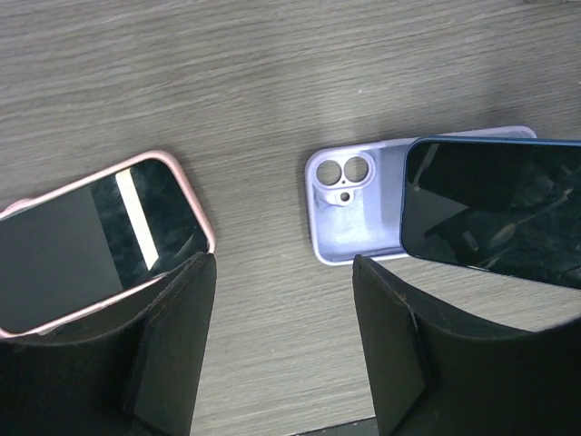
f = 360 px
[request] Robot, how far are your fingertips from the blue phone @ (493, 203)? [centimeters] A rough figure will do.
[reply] The gap is 12 cm.
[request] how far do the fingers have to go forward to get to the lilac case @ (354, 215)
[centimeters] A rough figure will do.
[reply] The lilac case @ (354, 215): 7 cm.
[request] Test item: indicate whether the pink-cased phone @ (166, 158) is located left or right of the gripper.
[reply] Left.
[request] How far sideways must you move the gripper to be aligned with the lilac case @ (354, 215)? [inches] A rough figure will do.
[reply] That's 2 in right.
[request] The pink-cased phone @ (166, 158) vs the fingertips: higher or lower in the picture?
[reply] In the picture, the pink-cased phone @ (166, 158) appears higher than the fingertips.
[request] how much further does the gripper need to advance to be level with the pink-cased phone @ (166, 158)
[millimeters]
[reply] It's 76 mm.
